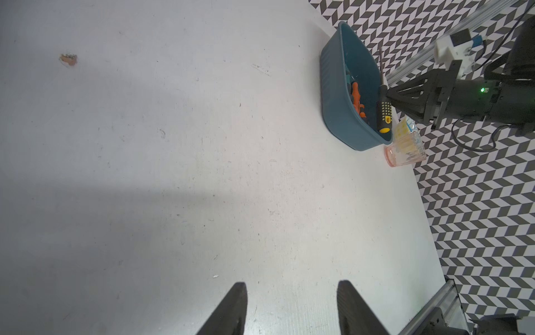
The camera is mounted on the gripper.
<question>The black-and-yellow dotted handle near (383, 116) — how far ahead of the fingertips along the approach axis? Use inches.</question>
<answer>13.2 in</answer>
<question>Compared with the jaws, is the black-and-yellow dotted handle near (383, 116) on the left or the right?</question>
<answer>Right</answer>
